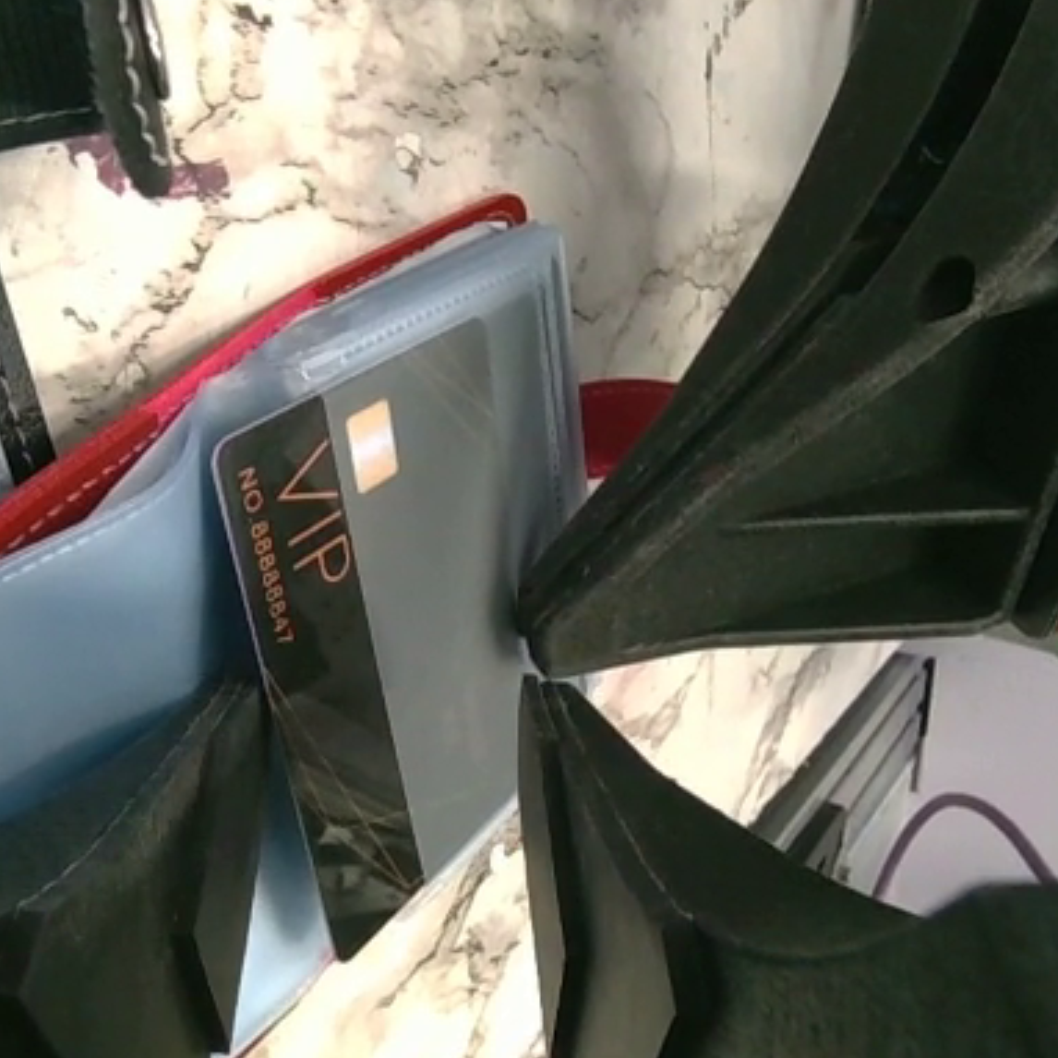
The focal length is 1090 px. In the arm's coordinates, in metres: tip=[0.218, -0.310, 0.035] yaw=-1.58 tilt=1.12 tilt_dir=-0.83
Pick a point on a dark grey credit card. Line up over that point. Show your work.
Dark grey credit card: at (364, 499)
Where the gripper would land: (349, 695)
Error right in the picture: about 0.002 m
Error up in the picture: about 0.028 m
Picture right, in the arm's axes = (cos(yaw), sin(yaw)) = (cos(-1.58), sin(-1.58)) = (-0.009, -1.000)
Picture up, in the arm's axes = (-sin(yaw), cos(yaw)) = (1.000, -0.009)
Move = error right * picture right + error up * picture up = 0.002 * (-0.009, -1.000) + 0.028 * (1.000, -0.009) = (0.028, -0.002) m
Goal = tip + move = (0.218, -0.310) + (0.028, -0.002) = (0.246, -0.312) m
Length of the move = sqrt(0.028^2 + (-0.002)^2) = 0.028 m
Lined up before the move (within 0.02 m)? 0.028 >= 0.02, so no
